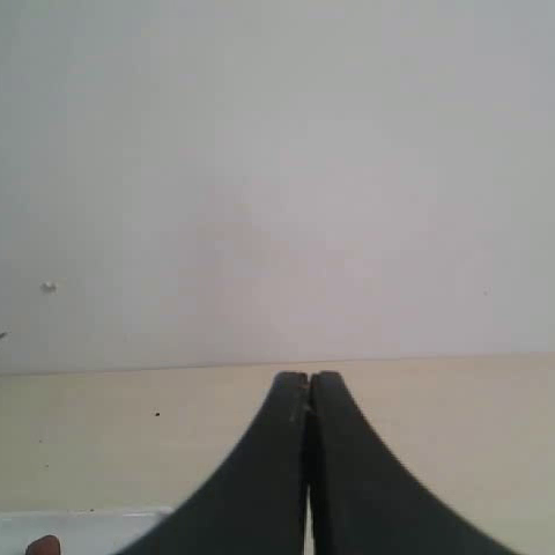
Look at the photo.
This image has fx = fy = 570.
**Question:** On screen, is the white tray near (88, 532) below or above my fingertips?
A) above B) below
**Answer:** B)

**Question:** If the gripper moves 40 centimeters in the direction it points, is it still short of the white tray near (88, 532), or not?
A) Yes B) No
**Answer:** B)

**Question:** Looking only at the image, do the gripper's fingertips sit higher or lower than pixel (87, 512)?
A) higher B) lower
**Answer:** A)

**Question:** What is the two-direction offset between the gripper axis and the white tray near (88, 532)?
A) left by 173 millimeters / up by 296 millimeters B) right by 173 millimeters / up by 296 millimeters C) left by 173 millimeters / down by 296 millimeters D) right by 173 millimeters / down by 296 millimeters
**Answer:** C)

